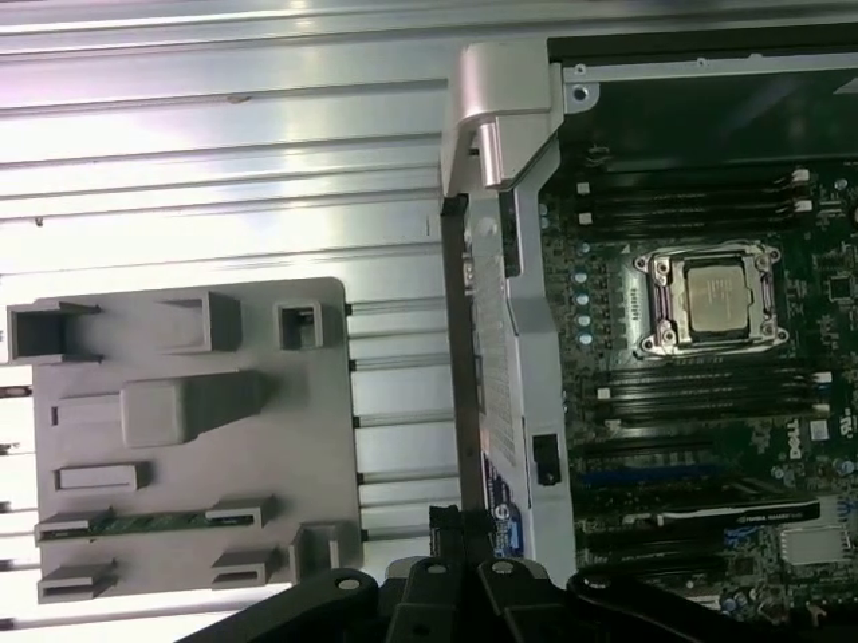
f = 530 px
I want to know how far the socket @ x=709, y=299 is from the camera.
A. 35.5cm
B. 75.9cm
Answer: A
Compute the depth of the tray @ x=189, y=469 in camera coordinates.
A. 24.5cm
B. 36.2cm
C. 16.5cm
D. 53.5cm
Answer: B
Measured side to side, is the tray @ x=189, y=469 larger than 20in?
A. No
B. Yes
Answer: A
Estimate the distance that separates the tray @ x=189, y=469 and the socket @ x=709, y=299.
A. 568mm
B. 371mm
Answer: B
